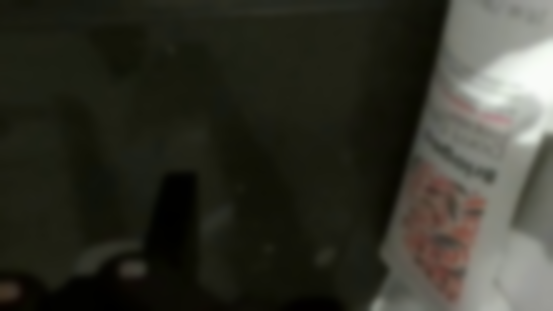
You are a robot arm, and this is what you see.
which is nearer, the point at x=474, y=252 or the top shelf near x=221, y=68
top shelf near x=221, y=68
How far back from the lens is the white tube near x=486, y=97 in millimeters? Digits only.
163
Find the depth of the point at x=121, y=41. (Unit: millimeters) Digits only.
152
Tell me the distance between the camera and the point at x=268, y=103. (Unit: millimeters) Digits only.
181
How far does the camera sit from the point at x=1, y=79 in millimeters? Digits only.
149
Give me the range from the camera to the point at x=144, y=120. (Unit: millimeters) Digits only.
170
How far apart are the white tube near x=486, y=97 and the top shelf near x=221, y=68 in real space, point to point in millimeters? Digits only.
61
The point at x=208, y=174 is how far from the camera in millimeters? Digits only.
192
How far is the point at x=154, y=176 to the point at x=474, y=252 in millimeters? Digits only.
88
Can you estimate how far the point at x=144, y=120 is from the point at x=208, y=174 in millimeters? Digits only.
29
